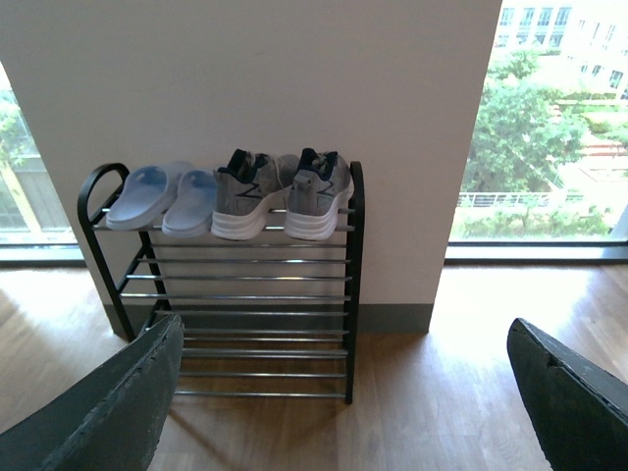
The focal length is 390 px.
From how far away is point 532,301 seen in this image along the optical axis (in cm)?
123.1

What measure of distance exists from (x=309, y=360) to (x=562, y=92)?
3.649ft

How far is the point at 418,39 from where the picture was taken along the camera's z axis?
622mm

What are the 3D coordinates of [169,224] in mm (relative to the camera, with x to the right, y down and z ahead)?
(-237, -26, 639)

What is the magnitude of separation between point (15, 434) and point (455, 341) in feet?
3.771

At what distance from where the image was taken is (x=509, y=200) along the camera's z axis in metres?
1.422

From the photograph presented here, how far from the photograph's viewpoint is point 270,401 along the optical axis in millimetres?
925

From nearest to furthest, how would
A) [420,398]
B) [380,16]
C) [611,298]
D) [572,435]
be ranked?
[572,435]
[380,16]
[420,398]
[611,298]

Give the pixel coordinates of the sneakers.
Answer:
[281,193]

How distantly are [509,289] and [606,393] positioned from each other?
134.6 centimetres

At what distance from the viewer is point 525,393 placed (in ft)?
0.301

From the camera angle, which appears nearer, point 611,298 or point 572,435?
point 572,435

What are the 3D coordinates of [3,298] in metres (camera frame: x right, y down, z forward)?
(-0.976, 0.184, 1.215)

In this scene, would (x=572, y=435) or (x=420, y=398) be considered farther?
(x=420, y=398)

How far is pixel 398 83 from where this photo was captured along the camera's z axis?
0.663 metres

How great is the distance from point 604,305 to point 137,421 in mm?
1490

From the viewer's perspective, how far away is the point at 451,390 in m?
0.962

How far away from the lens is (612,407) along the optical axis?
0.069 meters
